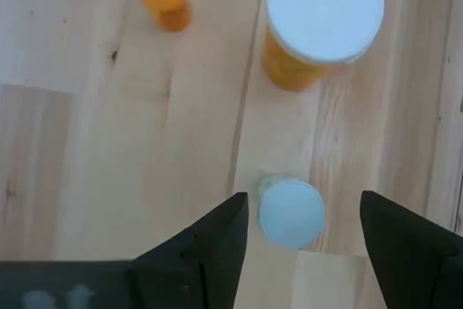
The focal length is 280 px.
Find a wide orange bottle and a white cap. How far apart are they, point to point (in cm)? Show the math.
Wide orange bottle: pixel (323, 32), depth ≈ 10.5 cm
White cap: pixel (292, 211), depth ≈ 11.0 cm
Gap in the image plane ≈ 6.8 cm
Depth gap = 11.0 - 10.5 = 0.5 cm
Straight-line distance = √(gap in the image plane² + depth gap²) = √(6.8² + 0.5²) = 6.8 cm
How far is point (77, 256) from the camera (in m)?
0.158
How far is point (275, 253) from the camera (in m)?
0.169
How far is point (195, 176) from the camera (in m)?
0.165
